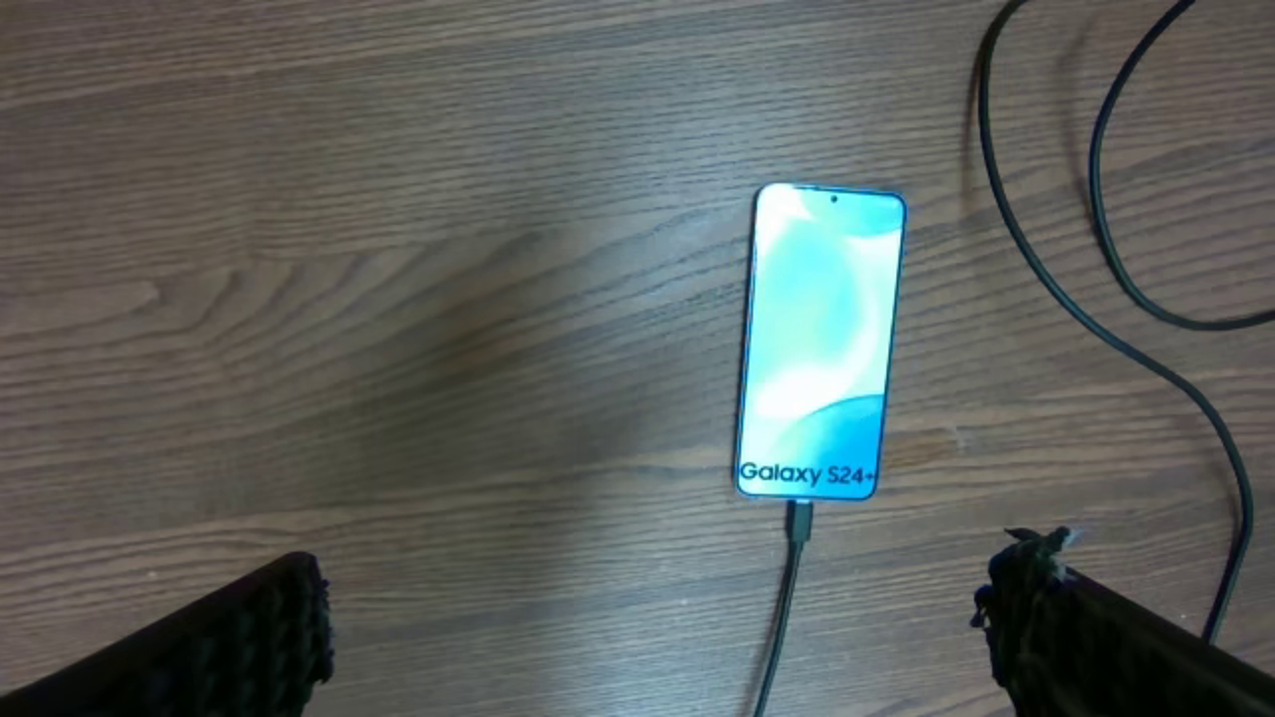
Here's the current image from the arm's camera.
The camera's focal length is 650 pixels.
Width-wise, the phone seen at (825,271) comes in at 7.5 centimeters.
